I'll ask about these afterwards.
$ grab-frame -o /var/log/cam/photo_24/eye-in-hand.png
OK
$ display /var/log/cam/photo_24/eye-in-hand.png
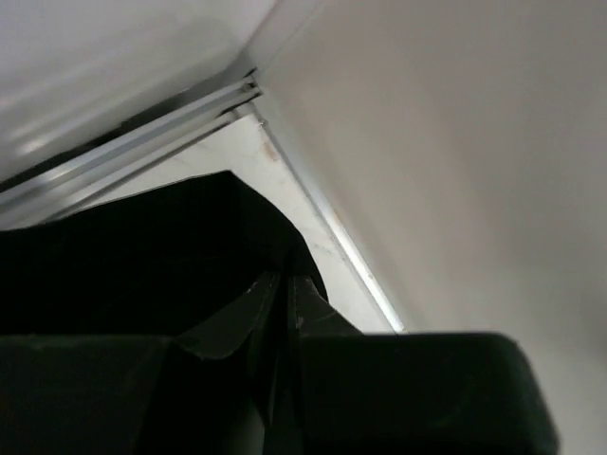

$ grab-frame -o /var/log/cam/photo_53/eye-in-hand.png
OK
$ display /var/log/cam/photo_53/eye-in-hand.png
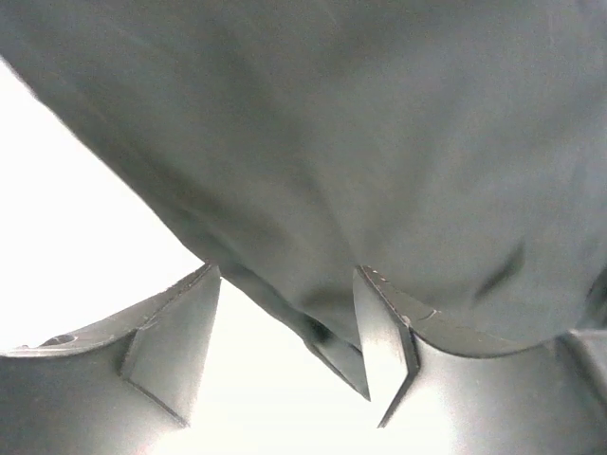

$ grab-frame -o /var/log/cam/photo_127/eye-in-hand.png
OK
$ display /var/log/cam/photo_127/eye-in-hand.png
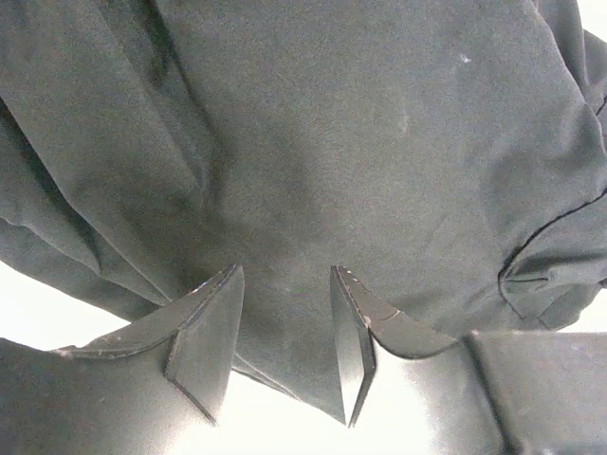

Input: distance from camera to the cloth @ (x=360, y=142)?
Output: 18.0cm.
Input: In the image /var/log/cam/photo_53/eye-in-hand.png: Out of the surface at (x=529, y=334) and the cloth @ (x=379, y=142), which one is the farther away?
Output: The surface at (x=529, y=334).
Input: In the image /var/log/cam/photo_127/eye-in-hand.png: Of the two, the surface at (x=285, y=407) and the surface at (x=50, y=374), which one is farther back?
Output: The surface at (x=285, y=407).
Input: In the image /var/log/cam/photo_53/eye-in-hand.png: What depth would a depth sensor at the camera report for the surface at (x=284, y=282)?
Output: 21.3cm.
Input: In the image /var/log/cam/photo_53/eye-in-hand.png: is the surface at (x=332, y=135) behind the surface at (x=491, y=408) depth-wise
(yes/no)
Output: Yes.
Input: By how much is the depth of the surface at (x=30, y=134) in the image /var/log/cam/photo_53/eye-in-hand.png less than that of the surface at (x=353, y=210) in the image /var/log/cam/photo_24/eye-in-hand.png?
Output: 32.1cm.
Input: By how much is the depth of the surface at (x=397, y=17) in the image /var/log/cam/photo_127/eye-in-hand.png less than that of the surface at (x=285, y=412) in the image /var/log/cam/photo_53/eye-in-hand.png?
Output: 9.2cm.
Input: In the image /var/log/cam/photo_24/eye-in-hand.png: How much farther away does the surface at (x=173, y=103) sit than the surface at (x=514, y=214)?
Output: 13.8cm.
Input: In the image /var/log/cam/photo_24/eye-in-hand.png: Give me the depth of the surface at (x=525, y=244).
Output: 31.8cm.
